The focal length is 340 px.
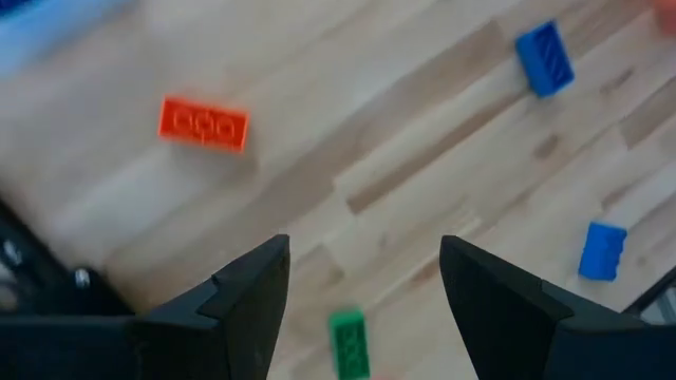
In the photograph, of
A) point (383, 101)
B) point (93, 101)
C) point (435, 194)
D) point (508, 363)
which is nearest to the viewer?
point (508, 363)

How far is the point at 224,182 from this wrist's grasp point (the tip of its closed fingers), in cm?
21.5

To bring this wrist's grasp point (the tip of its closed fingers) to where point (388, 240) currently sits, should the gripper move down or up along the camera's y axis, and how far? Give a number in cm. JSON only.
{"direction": "down", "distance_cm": 2.8}

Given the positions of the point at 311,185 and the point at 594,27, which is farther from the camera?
the point at 594,27

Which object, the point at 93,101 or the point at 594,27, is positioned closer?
the point at 93,101

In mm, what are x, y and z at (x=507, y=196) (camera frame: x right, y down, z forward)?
(181, 4, 369)

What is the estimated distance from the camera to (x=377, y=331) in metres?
0.35

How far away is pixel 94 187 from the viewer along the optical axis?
0.877 ft

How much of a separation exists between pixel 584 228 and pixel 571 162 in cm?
8.4

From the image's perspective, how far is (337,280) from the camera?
331 mm

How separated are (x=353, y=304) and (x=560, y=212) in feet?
0.85

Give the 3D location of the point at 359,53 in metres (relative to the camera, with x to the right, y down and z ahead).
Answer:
(0.018, -0.126, 0.309)

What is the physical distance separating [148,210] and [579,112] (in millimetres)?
449

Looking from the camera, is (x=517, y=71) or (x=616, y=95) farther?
(x=616, y=95)

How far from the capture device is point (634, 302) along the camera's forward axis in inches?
17.27

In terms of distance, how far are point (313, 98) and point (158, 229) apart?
0.17 meters

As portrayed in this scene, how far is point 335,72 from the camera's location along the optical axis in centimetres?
30.6

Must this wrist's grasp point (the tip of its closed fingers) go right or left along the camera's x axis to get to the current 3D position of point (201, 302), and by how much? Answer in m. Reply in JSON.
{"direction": "left", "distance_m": 0.036}

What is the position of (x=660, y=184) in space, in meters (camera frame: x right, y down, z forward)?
(0.402, -0.011, 0.425)

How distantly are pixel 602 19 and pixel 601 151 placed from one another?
145 millimetres

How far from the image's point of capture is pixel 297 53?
0.29 meters

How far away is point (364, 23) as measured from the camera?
0.31 metres

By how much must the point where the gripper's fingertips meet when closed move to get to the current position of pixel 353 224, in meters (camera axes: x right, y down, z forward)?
(0.002, 0.011, 0.218)

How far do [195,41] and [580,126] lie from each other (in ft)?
1.33

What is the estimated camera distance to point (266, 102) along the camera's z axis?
0.964 ft

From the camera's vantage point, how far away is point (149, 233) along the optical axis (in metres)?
0.28

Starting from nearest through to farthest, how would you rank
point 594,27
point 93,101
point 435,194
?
point 93,101 → point 435,194 → point 594,27
